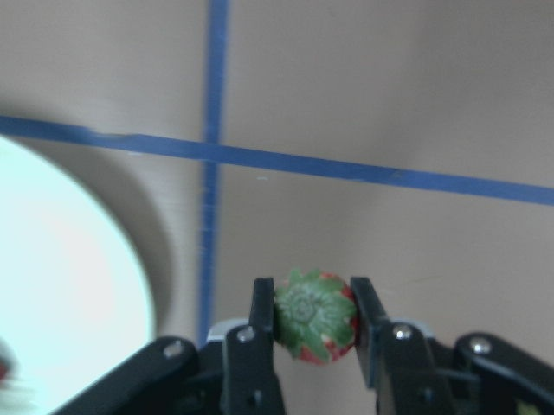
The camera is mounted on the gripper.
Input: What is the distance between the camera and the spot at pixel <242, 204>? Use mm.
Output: Approximately 222 mm
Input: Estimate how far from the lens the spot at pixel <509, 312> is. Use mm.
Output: Approximately 246 mm
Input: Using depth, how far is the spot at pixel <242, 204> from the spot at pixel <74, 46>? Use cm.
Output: Approximately 11.2 cm
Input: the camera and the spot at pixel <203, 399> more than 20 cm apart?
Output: No
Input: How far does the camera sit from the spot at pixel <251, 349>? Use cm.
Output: Approximately 10.5 cm
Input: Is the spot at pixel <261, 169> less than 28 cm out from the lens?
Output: Yes
